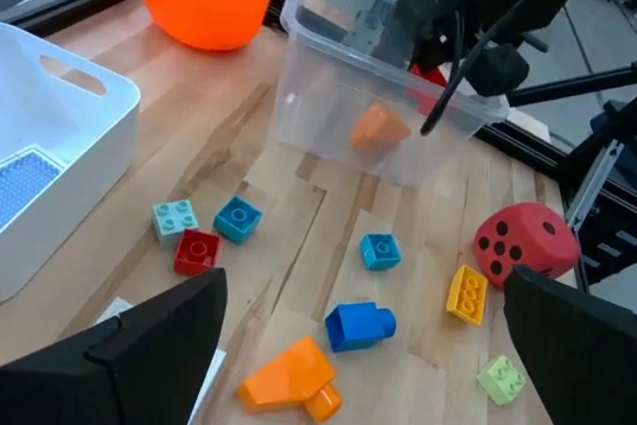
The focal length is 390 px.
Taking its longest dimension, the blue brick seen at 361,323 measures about 62 millimeters.
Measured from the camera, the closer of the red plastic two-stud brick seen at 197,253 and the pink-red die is the red plastic two-stud brick.
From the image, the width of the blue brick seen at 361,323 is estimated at 38 millimeters.
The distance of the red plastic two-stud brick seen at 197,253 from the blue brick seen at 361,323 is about 152 millimeters.
